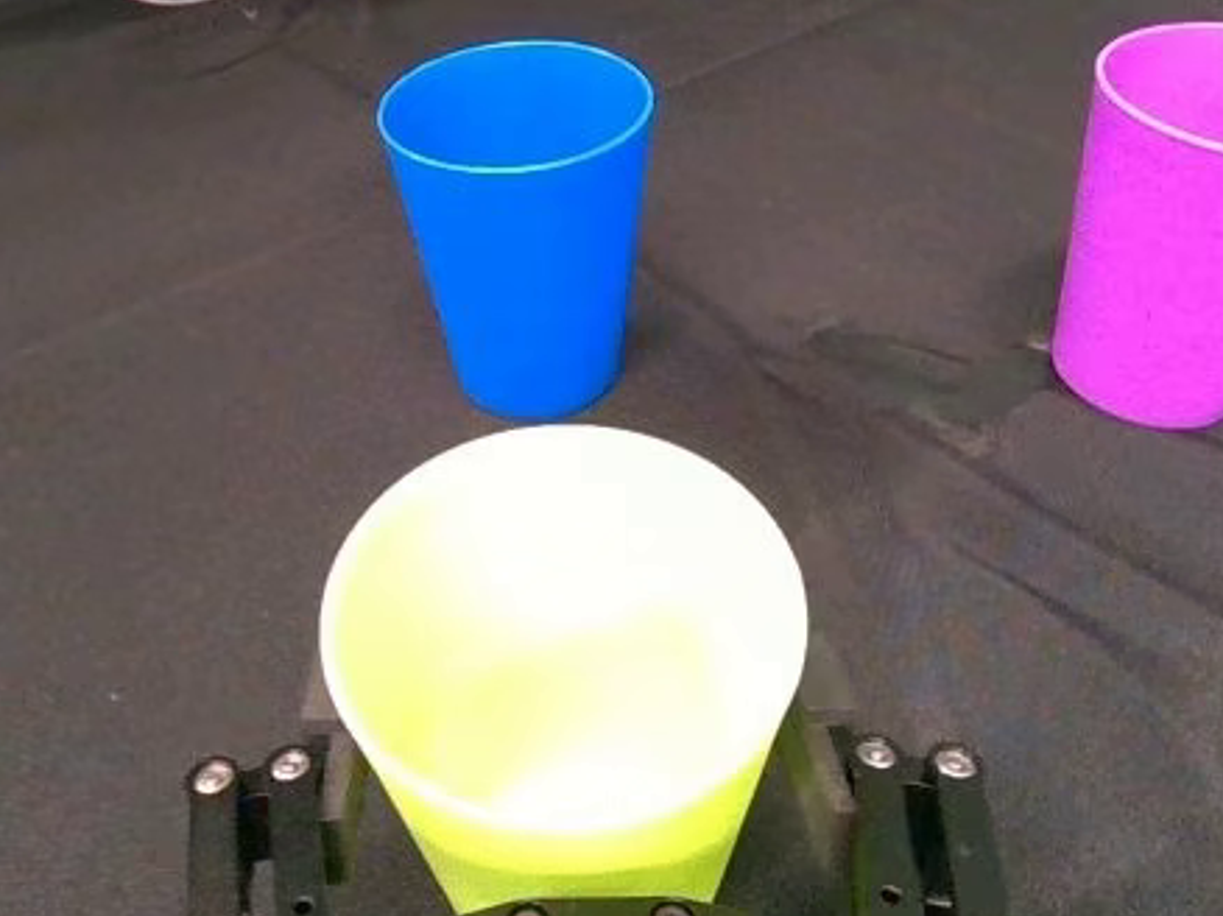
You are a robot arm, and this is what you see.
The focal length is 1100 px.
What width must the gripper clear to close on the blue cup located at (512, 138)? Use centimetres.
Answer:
~5.3 centimetres
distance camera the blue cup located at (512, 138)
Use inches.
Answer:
~11.4 inches
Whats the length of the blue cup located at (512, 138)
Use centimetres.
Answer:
~9.3 centimetres
